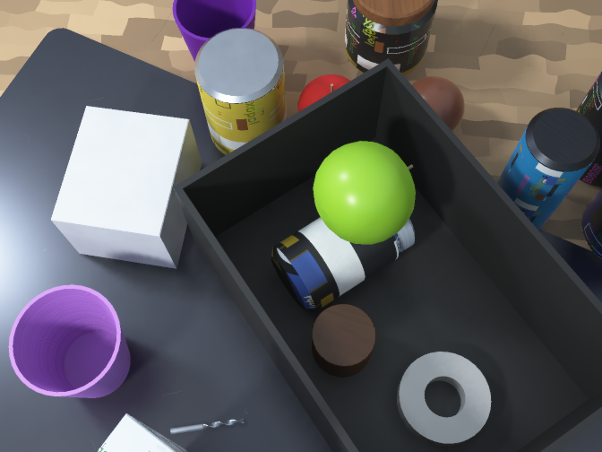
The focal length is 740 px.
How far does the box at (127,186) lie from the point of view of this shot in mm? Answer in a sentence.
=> It's about 594 mm away.
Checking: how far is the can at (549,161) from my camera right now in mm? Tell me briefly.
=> Close to 539 mm.
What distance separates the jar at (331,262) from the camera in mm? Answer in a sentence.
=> It's 584 mm away.
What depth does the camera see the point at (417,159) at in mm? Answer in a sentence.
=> That's 637 mm.
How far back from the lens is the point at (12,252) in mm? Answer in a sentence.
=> It's roughly 660 mm from the lens.
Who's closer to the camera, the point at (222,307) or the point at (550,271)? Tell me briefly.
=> the point at (550,271)
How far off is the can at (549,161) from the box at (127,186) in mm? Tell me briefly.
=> Somewhere around 325 mm.
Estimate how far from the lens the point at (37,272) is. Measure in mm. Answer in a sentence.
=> It's 652 mm away.
